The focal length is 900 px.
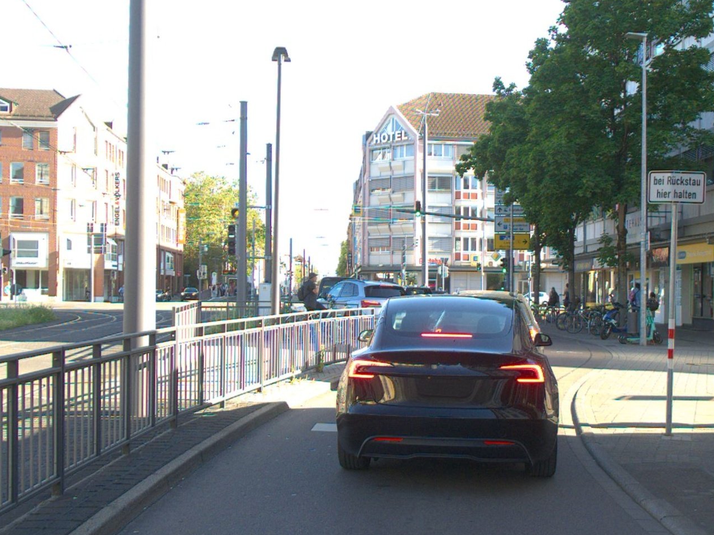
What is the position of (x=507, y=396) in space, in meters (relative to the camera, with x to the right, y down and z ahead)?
(1.14, 0.94, 6.82)

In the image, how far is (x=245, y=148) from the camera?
85.9 feet

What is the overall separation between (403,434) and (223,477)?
151 cm

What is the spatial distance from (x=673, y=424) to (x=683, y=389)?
164 inches

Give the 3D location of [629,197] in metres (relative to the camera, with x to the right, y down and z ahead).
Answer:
(8.30, -2.03, 27.23)

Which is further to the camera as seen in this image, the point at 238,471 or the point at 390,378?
the point at 238,471

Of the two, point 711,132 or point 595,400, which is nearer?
point 595,400

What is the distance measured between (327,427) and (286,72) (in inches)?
214

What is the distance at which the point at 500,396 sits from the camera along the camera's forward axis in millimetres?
6875

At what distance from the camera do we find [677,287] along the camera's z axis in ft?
124

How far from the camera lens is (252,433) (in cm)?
923

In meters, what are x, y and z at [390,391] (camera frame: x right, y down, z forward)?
(0.26, 0.90, 6.88)

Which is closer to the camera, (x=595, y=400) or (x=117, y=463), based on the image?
(x=117, y=463)

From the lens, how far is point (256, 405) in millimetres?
10521

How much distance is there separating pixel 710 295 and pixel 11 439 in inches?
1287

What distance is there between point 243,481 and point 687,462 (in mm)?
3864

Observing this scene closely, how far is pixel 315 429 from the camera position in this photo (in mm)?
9564

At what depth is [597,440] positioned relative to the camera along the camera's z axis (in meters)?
9.03

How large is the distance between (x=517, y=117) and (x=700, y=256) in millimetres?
8437

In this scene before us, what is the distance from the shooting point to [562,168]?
90.5 ft

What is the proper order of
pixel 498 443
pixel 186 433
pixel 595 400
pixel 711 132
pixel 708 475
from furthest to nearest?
pixel 711 132
pixel 595 400
pixel 186 433
pixel 708 475
pixel 498 443

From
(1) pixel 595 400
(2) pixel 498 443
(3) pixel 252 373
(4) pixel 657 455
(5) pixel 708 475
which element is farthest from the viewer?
(1) pixel 595 400

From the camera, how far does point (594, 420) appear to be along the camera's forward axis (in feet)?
33.9
